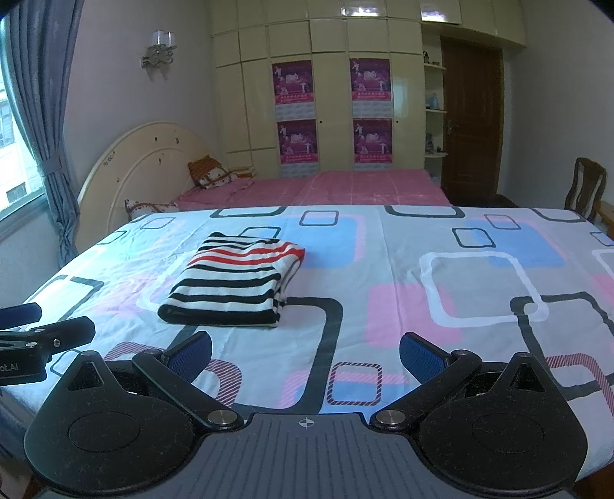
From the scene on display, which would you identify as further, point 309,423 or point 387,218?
point 387,218

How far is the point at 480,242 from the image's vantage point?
23.79 inches

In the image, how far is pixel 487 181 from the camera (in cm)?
285.5

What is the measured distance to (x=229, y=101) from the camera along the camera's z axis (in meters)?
2.356

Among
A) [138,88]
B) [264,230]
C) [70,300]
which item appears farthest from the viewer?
[138,88]

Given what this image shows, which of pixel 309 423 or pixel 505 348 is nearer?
pixel 309 423

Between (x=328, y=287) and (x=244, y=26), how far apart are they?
2.760m

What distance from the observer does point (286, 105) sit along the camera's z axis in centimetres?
236.9

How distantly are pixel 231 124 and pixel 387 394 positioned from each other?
2.796 metres

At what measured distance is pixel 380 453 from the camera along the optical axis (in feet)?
0.169

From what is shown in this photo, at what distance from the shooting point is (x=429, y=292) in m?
0.455

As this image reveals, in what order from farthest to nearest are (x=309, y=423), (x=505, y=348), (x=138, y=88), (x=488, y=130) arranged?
(x=488, y=130), (x=138, y=88), (x=505, y=348), (x=309, y=423)

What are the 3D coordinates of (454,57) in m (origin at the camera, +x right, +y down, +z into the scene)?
(1.553, -2.238, 2.177)

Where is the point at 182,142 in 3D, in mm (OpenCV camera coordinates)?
(-928, -912, 1827)

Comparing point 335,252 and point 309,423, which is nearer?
point 309,423

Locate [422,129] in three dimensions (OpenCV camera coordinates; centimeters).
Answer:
(107.3, -130.9, 236.5)

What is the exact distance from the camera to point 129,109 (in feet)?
4.179

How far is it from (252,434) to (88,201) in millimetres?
1474

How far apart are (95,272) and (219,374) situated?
1.679ft

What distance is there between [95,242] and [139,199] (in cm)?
42.0

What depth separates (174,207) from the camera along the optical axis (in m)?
1.560

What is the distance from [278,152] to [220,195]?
3.192 ft

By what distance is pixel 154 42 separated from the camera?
4.081ft
